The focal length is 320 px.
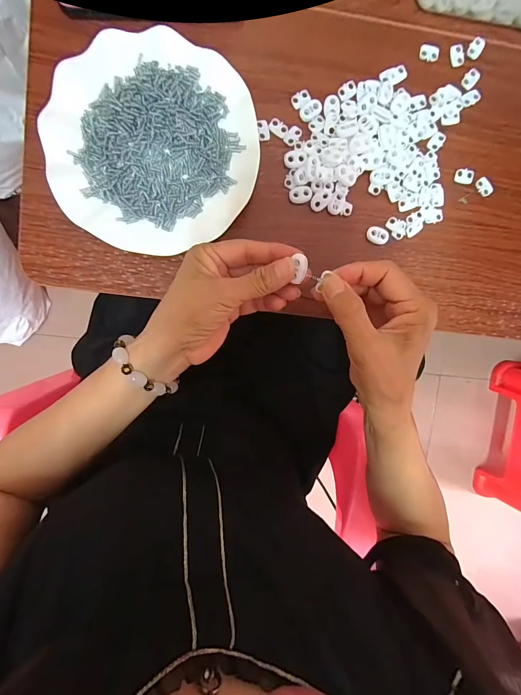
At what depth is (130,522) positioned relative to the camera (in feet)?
1.005

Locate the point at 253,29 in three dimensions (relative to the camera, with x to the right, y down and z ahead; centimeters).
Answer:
(-0.7, -30.0, 30.4)

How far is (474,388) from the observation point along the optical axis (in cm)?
92.2

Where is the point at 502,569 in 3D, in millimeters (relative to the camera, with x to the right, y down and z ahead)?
(1032, 949, 1375)

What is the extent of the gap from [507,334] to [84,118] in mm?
472

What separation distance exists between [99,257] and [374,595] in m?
0.366

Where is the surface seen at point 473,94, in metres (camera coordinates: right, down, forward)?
(0.212, -0.251, 0.320)

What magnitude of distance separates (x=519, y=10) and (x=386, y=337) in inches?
13.95

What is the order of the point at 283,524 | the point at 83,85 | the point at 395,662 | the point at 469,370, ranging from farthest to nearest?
the point at 469,370, the point at 283,524, the point at 83,85, the point at 395,662

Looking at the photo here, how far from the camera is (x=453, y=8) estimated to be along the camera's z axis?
306 millimetres

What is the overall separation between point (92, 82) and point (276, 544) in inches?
19.87

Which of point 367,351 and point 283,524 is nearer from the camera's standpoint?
point 367,351

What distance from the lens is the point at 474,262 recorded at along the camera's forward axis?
1.123ft

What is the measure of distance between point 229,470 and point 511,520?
166.7 centimetres

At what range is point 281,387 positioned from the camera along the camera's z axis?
442mm

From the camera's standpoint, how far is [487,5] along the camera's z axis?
30.4cm

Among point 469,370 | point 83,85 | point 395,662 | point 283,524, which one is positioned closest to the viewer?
point 395,662

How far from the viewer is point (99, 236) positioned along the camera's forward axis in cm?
29.3

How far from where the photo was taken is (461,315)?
1.142ft

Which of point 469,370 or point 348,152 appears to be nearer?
point 348,152

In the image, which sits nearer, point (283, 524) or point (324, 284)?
point (324, 284)

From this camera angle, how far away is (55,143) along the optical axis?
0.285 m

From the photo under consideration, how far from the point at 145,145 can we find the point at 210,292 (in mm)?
182
